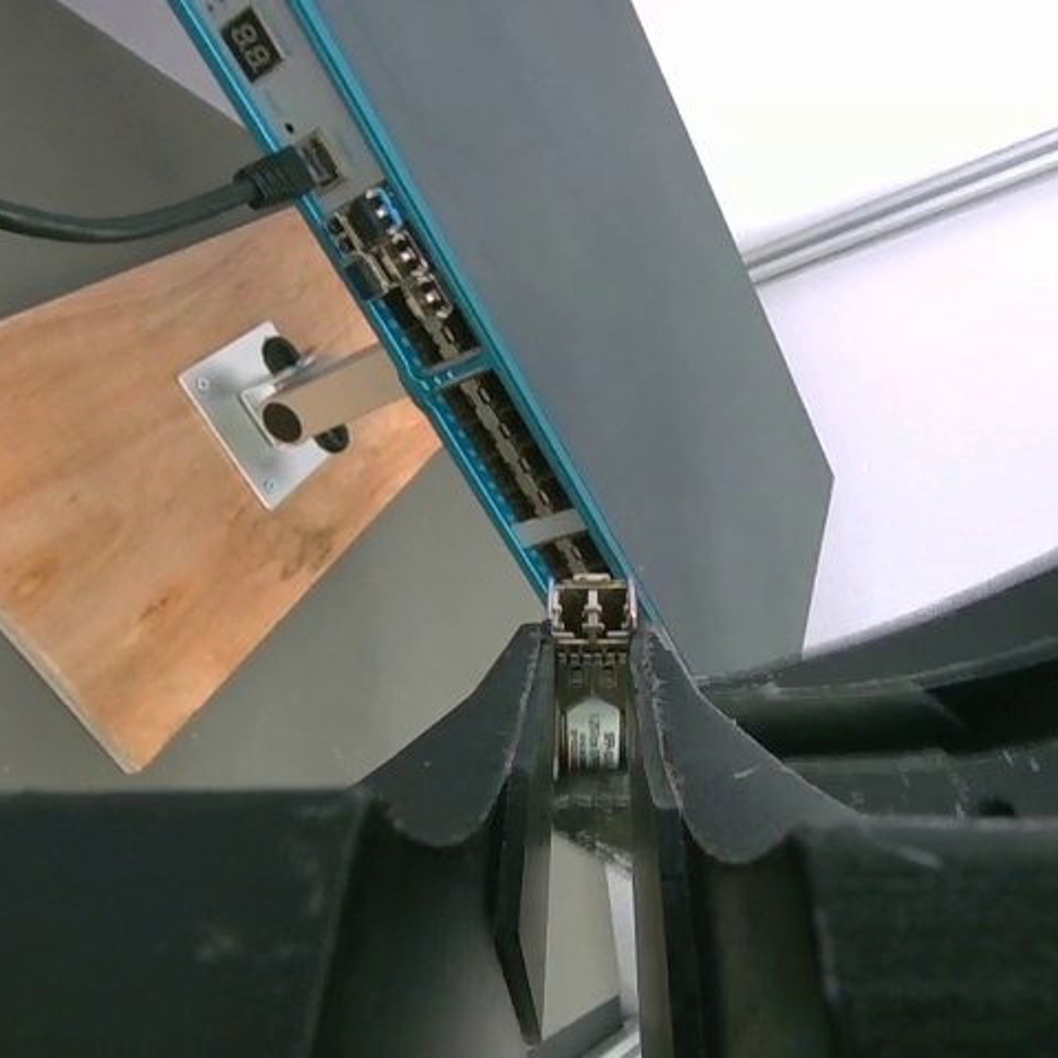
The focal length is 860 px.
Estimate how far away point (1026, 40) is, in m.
0.709
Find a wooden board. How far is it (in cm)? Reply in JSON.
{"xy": [40, 446], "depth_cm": 43.8}
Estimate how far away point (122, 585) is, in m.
0.459
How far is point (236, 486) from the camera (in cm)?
54.3
